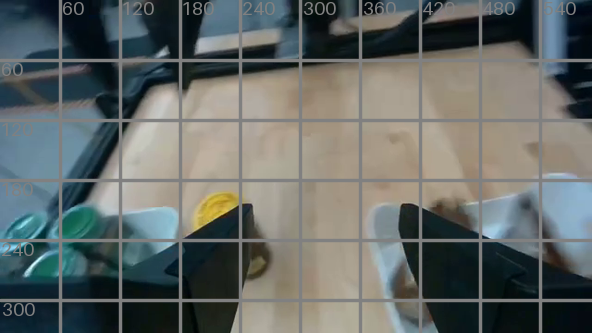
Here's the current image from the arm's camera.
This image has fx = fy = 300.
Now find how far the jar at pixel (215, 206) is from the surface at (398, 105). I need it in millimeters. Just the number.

341

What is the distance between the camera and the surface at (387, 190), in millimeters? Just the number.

381

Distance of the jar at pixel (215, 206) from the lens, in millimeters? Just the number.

269

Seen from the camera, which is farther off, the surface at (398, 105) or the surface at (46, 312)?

surface at (398, 105)

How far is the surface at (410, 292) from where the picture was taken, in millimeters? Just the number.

249

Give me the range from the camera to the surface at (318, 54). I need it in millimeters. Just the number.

575

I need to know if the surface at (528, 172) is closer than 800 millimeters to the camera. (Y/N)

Y

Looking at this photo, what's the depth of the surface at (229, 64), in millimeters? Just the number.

605

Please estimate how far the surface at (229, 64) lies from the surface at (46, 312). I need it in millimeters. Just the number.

624

